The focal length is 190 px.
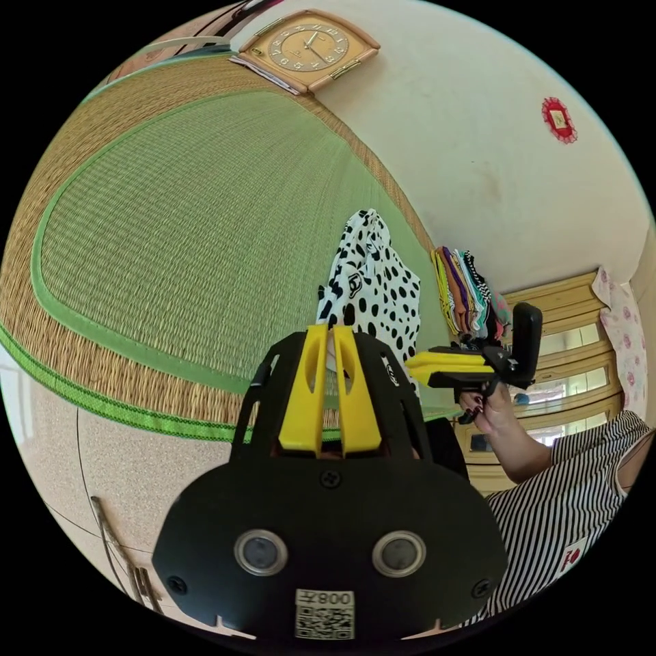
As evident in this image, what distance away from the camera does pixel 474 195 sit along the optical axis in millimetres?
652

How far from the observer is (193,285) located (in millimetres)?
136

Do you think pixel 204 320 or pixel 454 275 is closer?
pixel 204 320

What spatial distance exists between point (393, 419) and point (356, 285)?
23.2cm

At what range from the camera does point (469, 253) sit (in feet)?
2.545

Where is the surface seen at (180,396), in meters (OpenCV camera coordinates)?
(-0.114, 0.047, 0.116)

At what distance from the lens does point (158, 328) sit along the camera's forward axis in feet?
0.365

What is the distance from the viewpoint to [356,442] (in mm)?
63

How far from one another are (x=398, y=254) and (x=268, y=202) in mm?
401

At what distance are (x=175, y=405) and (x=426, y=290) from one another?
754mm

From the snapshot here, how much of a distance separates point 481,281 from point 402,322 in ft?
2.252

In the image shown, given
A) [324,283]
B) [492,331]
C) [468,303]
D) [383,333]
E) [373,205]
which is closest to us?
[324,283]

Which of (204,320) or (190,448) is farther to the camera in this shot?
(190,448)

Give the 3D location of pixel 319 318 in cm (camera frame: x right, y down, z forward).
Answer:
(-1.4, -1.9, 23.0)

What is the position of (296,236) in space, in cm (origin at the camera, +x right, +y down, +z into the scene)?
(-4.6, -13.0, 23.8)

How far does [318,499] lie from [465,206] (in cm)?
122.6

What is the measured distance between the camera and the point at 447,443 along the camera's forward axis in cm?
48.4

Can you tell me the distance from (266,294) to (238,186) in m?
0.146

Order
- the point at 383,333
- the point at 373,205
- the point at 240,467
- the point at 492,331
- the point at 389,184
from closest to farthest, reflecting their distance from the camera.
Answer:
the point at 240,467 < the point at 383,333 < the point at 373,205 < the point at 389,184 < the point at 492,331

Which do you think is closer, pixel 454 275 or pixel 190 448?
pixel 190 448

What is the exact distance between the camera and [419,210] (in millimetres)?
849

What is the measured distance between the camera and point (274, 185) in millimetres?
222

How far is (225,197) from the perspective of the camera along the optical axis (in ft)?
0.541
